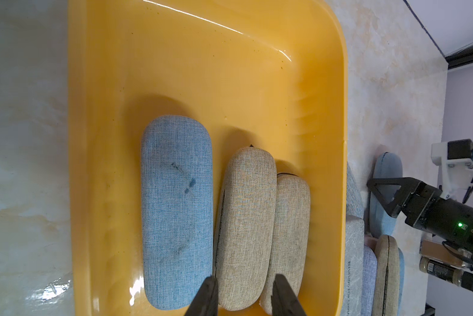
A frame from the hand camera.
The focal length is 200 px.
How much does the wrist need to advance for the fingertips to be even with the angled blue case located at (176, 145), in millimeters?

About 95 mm, forward only.

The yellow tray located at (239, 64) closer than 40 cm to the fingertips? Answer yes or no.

Yes

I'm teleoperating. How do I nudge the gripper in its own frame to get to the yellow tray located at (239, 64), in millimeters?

Using the gripper's own axes, the move from the fingertips to the yellow tray located at (239, 64) is 2 mm left, 89 mm up and 197 mm forward.

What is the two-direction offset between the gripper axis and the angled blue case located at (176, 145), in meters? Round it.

Move the gripper 0.05 m left and 0.03 m up.

